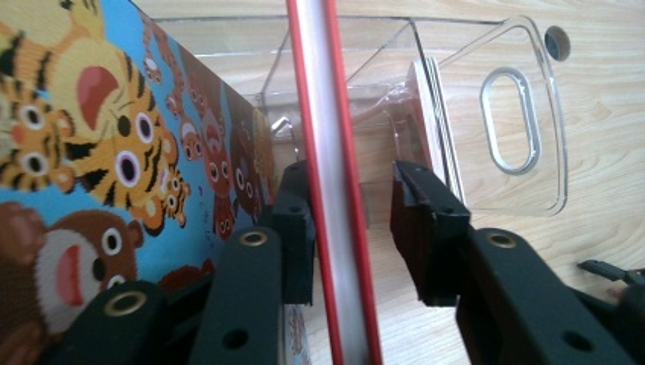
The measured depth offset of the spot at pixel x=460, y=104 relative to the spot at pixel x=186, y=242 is 277 mm.
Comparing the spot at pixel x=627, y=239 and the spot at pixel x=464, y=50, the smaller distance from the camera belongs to the spot at pixel x=464, y=50.
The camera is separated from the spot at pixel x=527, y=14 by 432 mm.
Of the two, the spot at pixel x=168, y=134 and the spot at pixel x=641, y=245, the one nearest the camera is the spot at pixel x=168, y=134.
